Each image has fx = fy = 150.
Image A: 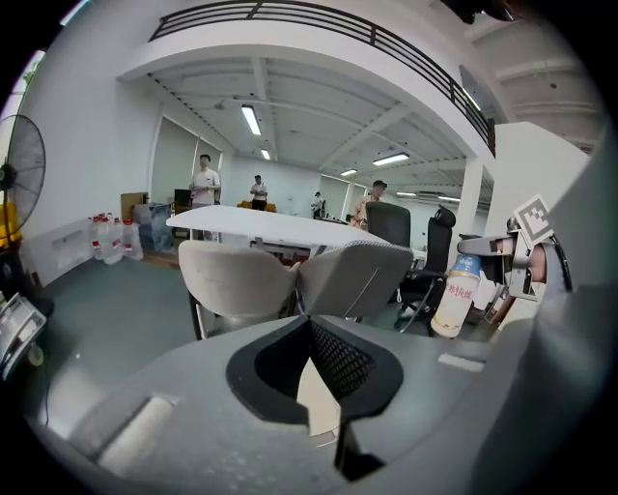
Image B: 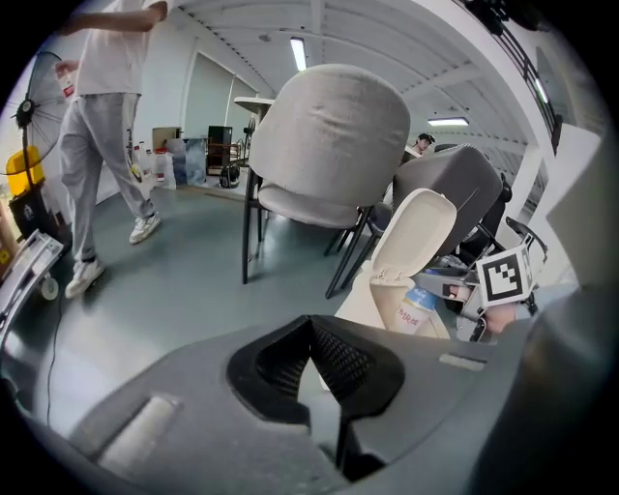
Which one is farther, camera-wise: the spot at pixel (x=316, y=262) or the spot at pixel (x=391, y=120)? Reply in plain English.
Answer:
My answer is the spot at pixel (x=316, y=262).
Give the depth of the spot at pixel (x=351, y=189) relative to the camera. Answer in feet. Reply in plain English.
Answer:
Roughly 1.1 feet from the viewpoint.
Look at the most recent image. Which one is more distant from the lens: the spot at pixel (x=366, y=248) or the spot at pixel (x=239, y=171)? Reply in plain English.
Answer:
Farther: the spot at pixel (x=239, y=171)
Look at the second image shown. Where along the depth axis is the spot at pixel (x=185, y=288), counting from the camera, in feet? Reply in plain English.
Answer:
The camera is 1.9 feet from the spot at pixel (x=185, y=288).
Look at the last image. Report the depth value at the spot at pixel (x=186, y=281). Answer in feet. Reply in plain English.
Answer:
The spot at pixel (x=186, y=281) sits about 2.0 feet away.
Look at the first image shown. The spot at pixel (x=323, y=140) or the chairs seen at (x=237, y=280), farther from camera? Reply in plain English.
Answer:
It would be the spot at pixel (x=323, y=140).
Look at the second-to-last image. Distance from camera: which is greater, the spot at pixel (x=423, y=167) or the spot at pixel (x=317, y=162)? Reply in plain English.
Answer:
The spot at pixel (x=317, y=162) is the more distant one.
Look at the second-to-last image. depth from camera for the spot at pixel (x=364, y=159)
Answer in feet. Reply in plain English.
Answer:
It's 13.6 feet away.
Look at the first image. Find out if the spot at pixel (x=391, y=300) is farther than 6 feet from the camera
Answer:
No.
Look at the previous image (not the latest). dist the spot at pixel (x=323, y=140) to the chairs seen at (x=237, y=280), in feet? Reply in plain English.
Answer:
roughly 14.6 feet
